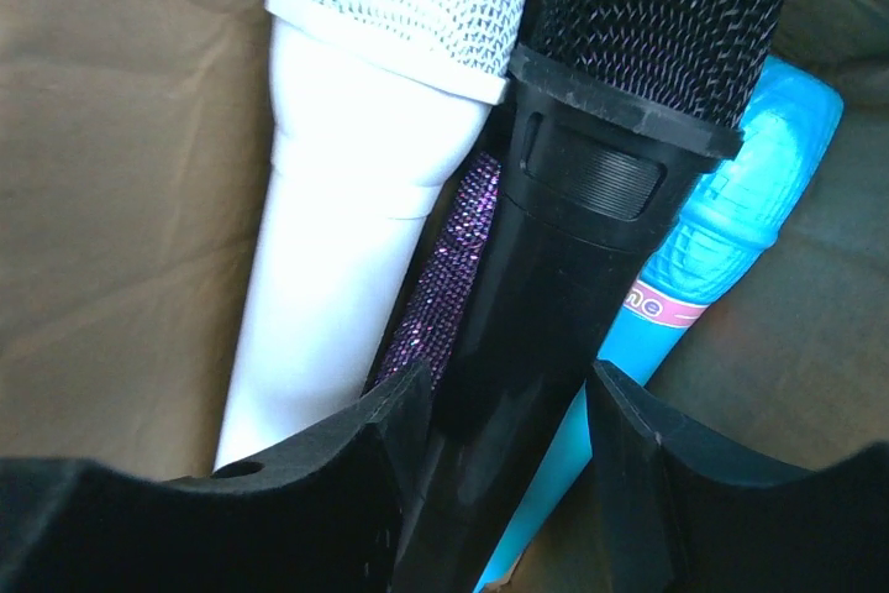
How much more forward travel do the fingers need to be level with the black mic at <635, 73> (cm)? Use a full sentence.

Only counting the approach direction, the black mic at <635, 73> is forward of the fingertip plane by 1.3 cm.

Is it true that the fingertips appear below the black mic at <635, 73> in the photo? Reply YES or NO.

YES.

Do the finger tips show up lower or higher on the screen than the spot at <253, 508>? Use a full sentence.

In the image, the finger tips appear higher than the spot at <253, 508>.

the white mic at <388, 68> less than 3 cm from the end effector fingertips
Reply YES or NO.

NO.

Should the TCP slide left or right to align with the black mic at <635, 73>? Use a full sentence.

Relative to the gripper, the black mic at <635, 73> is on the right.

